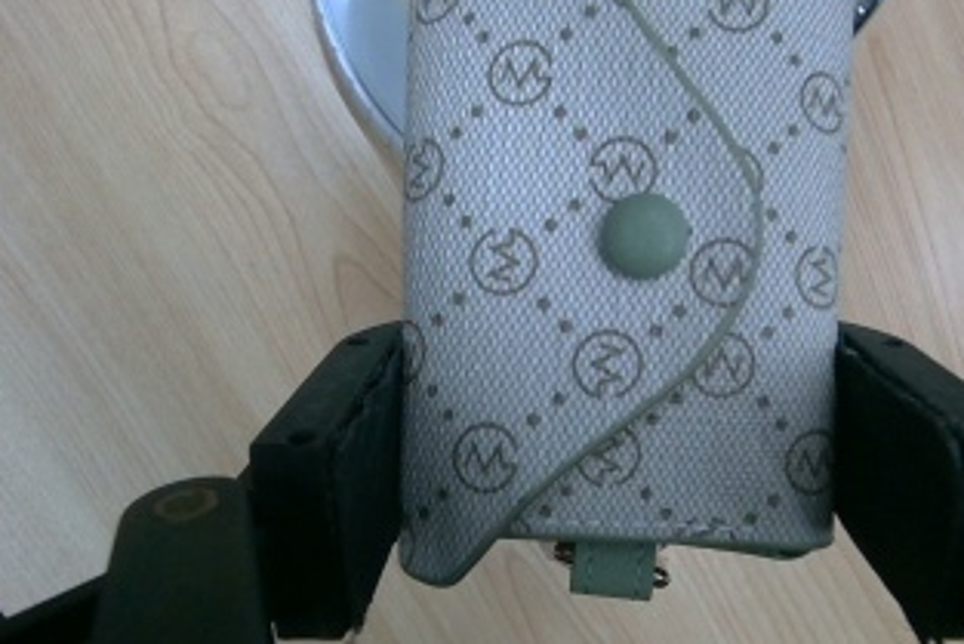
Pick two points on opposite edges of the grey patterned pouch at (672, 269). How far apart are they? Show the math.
Actual span ≈ 5.3 cm
Endpoints: (408, 266), (836, 272)
Span in the image = sqrt((836 - 408)^2 + (272 - 266)^2) = 428 px
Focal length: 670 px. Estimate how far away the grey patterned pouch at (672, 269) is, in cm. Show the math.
Depth = focal length * actual span / span in the image = 670 * 5.3 / 428 = 8.3 cm
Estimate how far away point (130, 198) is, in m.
0.197
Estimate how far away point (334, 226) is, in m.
0.213
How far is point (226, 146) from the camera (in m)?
0.203
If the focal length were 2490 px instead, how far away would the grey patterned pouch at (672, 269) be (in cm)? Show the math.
Depth = focal length * actual span / span in the image = 2490 * 5.3 / 428 = 30.8 cm
